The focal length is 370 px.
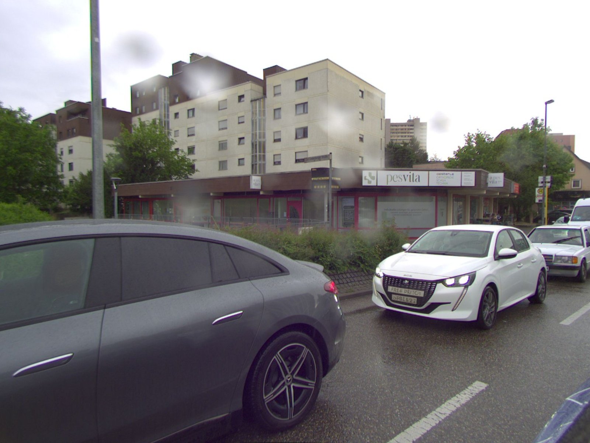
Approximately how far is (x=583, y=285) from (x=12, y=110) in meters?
12.5

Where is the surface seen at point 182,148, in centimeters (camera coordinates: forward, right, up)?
(5614, -1743, 1080)

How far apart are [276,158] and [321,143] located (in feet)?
22.3

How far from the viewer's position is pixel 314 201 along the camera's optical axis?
2374cm

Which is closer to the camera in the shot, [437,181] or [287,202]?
[437,181]

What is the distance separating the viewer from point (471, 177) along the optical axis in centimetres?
2113

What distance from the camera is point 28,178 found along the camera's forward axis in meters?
36.1

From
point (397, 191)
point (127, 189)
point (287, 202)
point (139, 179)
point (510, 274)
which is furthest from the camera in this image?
point (139, 179)

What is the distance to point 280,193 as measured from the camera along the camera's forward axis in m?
25.0

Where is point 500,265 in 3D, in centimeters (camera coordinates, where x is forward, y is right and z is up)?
(556, 306, -63)

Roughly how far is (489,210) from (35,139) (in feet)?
145

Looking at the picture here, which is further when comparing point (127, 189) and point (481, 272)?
point (127, 189)

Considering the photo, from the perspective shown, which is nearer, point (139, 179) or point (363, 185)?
point (363, 185)

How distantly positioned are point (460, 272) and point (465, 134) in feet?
152

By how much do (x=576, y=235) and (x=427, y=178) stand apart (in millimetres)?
10751

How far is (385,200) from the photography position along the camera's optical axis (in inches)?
859

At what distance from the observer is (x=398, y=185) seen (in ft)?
68.0

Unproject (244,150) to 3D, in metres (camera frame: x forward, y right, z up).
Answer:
(48.12, -6.68, 9.00)

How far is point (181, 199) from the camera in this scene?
31.5m

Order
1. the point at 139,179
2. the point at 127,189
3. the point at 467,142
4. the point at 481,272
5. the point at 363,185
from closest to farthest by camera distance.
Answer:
the point at 481,272, the point at 363,185, the point at 127,189, the point at 139,179, the point at 467,142

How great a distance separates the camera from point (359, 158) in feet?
152

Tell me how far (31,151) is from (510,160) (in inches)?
1919

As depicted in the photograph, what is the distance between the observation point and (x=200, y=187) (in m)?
28.3
